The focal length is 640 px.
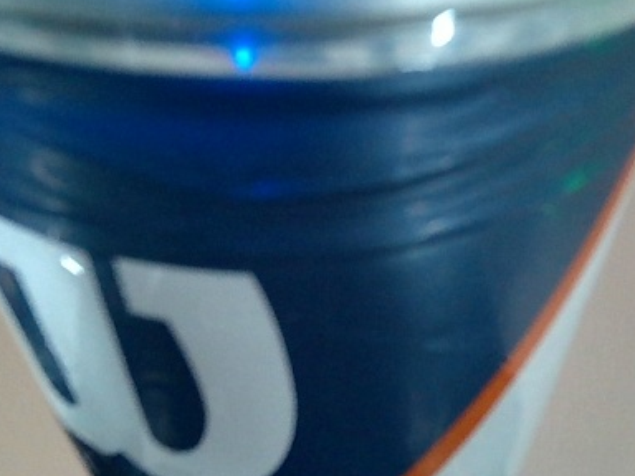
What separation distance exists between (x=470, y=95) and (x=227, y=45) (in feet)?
0.220

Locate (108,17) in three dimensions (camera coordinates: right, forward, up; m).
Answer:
(-0.053, 0.168, 0.056)

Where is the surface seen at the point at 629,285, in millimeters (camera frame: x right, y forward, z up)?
(126, 250, -19)

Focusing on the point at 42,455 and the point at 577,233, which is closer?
the point at 577,233

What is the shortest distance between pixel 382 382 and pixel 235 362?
2.8 cm

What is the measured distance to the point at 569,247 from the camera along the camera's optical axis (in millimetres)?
216

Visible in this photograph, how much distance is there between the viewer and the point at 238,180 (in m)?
0.156

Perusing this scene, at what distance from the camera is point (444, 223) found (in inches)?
6.77

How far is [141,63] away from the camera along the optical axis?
0.166m

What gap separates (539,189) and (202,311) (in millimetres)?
119

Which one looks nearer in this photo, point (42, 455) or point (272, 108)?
point (272, 108)

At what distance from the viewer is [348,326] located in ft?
0.473

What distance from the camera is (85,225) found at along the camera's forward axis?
0.157m

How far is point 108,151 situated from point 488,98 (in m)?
0.103

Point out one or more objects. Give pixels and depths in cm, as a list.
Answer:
- ball can (311, 263): 15.3 cm

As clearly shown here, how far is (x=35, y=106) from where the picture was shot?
16.8cm

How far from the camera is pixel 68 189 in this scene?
161mm

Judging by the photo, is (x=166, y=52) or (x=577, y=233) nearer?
(x=166, y=52)
